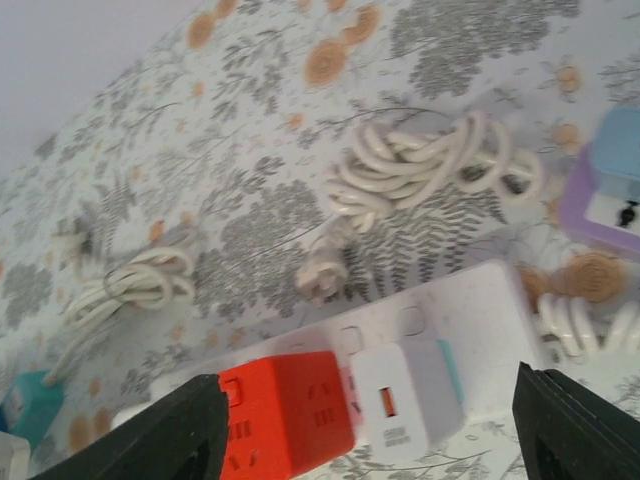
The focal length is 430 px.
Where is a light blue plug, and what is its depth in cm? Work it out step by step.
Pixel: (31, 407)
Endpoints: (8, 392), (53, 419)
Size in the image = √((53 − 8)² + (419 − 392)²) = 52 px
Real size ≈ 5.5 cm
Distance from the camera = focal length × real size / size in the image = 430 × 5.5 / 52 = 45.5 cm
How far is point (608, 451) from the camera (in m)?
0.07
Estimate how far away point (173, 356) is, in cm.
38.4
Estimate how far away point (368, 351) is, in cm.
19.9
